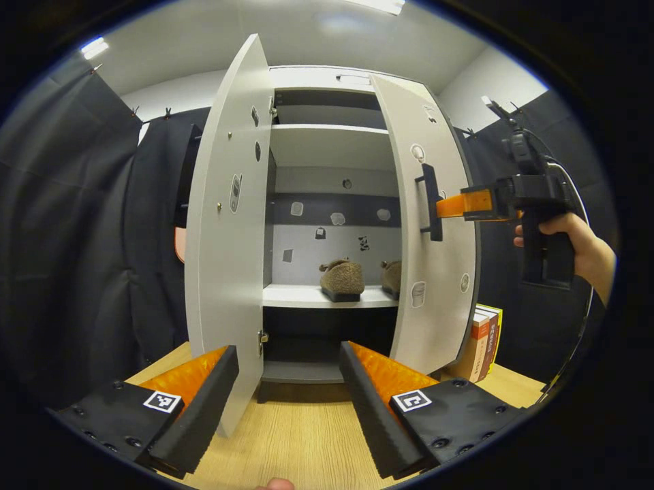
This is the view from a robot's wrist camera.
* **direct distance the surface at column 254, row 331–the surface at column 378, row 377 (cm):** 34.6
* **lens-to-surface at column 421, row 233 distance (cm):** 34.9
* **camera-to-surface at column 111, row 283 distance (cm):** 64.4
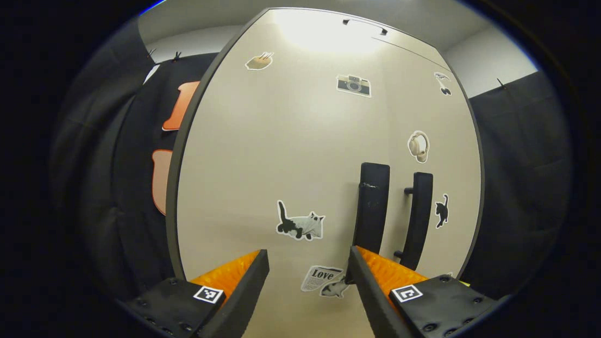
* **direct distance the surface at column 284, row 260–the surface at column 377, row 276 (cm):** 11.5
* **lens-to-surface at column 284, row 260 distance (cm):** 17.1
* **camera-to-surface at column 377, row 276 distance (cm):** 8.7
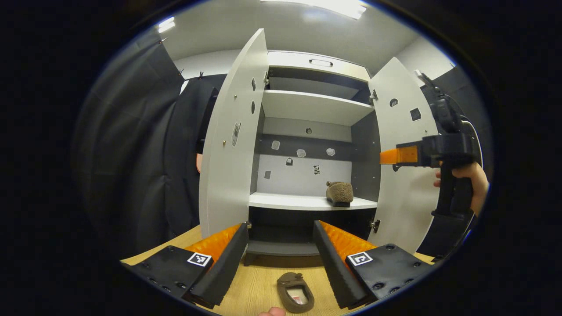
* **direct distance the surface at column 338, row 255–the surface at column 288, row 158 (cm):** 65.6
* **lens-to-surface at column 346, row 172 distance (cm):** 75.2
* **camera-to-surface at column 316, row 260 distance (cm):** 49.9
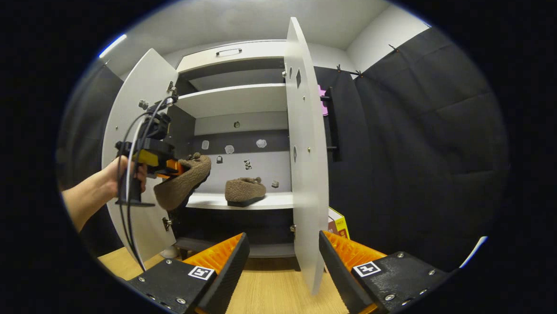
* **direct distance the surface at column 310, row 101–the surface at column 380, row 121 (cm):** 88.9
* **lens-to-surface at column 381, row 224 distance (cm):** 72.5
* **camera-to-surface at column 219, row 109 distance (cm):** 67.2
